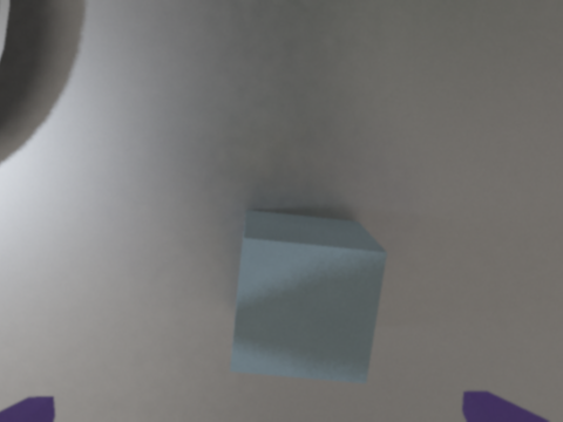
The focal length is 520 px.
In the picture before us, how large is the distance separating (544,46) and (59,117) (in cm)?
19.5

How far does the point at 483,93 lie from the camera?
0.213 meters

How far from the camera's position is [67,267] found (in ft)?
0.715

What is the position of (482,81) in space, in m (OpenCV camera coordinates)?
(0.081, -0.052, 0.212)

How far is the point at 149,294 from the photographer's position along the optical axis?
0.222 metres

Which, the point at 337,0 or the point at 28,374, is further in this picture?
the point at 28,374

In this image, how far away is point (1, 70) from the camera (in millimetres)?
201

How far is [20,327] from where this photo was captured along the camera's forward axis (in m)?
0.222

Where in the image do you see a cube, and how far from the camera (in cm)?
[306, 298], 17.6 cm

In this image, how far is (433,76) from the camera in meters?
0.211

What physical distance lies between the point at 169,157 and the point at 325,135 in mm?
64

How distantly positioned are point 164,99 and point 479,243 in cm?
14.4

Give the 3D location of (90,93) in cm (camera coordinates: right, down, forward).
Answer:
(-7.6, -4.7, 20.5)

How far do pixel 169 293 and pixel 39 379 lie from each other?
0.070 metres

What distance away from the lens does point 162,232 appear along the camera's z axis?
8.55 inches

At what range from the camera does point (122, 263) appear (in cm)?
21.9
